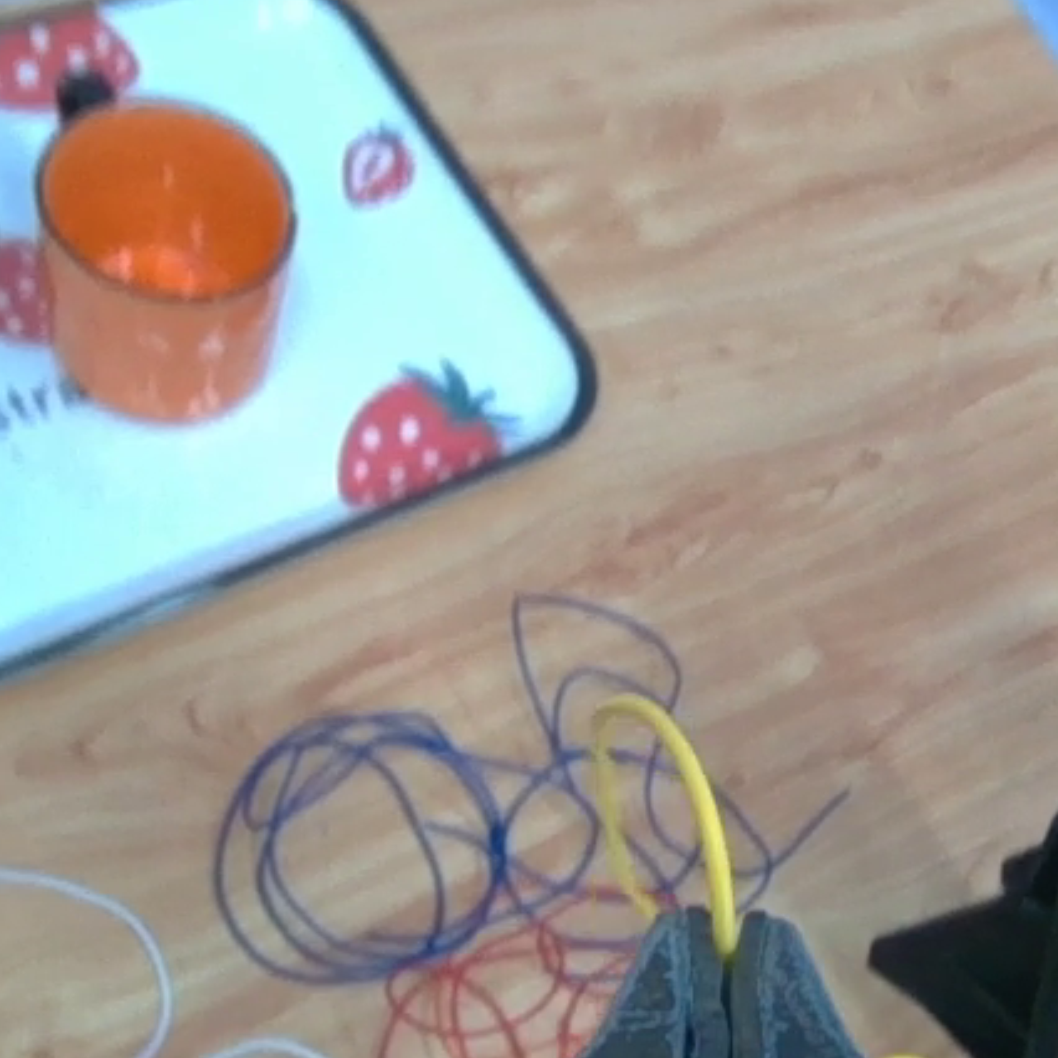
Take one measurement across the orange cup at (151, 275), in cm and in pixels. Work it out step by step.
True size ≈ 11.4 cm
Opposite edges: (125, 414), (185, 104)
Apparent size = √((185 - 125)² + (414 - 104)²) = 316 px
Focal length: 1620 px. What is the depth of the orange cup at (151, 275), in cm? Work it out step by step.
Depth = focal length × true size / apparent size = 1620 × 11.4 / 316 = 58.4 cm
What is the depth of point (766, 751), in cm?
66.7
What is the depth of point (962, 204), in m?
0.832
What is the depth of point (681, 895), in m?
0.630
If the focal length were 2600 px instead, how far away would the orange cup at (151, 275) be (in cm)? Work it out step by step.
Depth = focal length × true size / apparent size = 2600 × 11.4 / 316 = 93.8 cm
